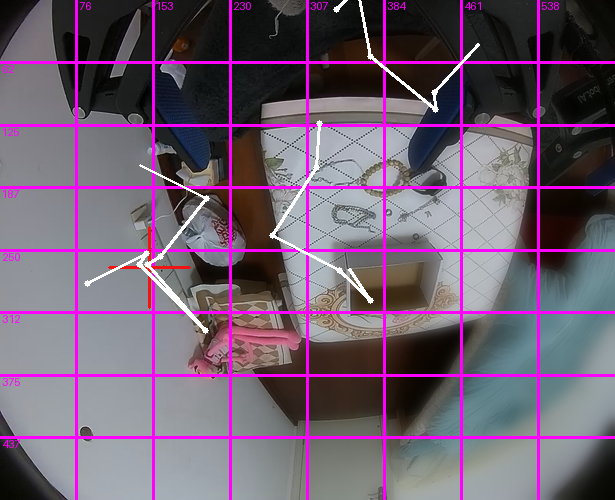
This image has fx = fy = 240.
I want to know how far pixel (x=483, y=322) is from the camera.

23.7in

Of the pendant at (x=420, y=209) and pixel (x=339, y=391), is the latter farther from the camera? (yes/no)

yes

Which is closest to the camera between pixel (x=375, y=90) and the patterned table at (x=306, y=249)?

the patterned table at (x=306, y=249)

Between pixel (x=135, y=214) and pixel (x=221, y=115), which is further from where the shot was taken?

pixel (x=135, y=214)

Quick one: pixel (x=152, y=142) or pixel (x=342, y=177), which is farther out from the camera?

pixel (x=152, y=142)

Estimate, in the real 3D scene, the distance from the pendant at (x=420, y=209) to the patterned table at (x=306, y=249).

9.2in

